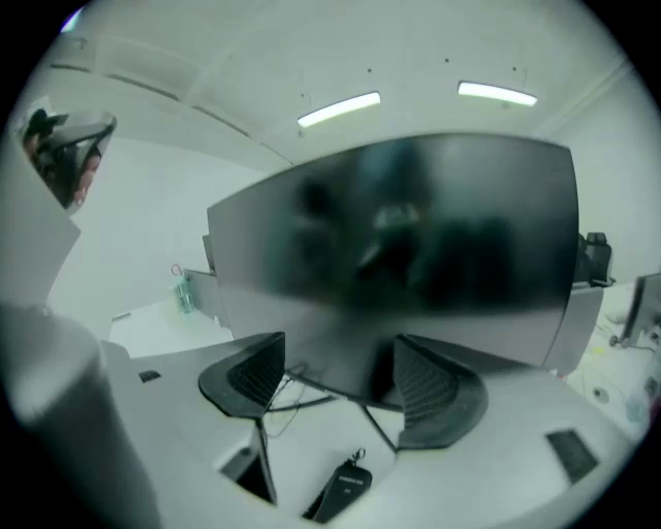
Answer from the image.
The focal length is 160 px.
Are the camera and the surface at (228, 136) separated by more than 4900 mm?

no

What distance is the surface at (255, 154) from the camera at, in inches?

approximately 104.6 in

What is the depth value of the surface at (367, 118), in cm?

approximately 228.5 cm

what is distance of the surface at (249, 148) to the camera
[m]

approximately 2.509 m

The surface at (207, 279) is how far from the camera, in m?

approximately 0.712 m

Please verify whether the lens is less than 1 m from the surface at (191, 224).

no

